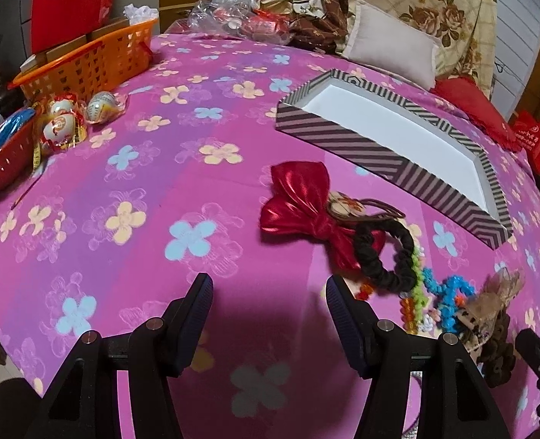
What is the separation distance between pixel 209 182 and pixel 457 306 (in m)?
0.241

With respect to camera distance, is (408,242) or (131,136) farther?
(131,136)

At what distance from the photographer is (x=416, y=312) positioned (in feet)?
0.449

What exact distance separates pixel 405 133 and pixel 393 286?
283 millimetres

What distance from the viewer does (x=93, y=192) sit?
0.183 m

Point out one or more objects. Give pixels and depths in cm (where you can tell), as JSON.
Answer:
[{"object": "orange basket", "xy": [88, 65]}, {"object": "red bow", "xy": [298, 206], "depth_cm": 17.1}, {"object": "black scrunchie", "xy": [382, 260]}]

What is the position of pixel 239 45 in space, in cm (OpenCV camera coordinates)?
(-8.8, -50.7, 54.7)

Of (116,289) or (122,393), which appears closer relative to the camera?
(122,393)

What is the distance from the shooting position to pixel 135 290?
138mm

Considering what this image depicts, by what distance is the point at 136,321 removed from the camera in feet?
0.412

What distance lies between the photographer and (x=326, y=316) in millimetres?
144

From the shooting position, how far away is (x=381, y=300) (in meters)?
0.152

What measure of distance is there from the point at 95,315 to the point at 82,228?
0.269 feet

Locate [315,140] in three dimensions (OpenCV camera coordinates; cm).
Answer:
(5.0, -8.8, 24.7)

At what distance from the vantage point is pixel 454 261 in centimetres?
18.1

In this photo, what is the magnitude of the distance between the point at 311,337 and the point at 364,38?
102.2cm

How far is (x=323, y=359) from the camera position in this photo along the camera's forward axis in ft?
0.415
